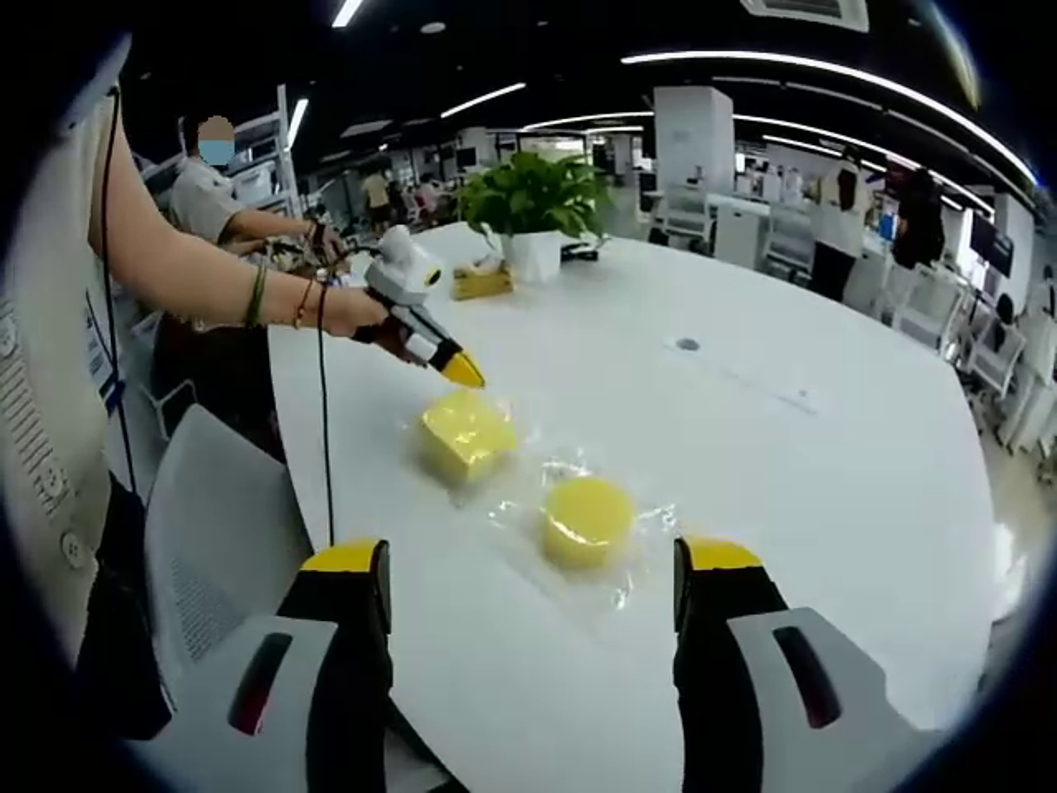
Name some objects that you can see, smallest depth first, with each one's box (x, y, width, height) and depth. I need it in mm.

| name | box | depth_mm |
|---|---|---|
| yellow round sponge | [543, 477, 91, 91] | 266 |
| yellow square sponge | [421, 390, 94, 96] | 358 |
| green potted plant | [459, 152, 149, 129] | 660 |
| yellow wooden box | [451, 263, 63, 38] | 755 |
| white chair | [763, 203, 51, 83] | 2214 |
| white chair | [659, 185, 54, 63] | 2877 |

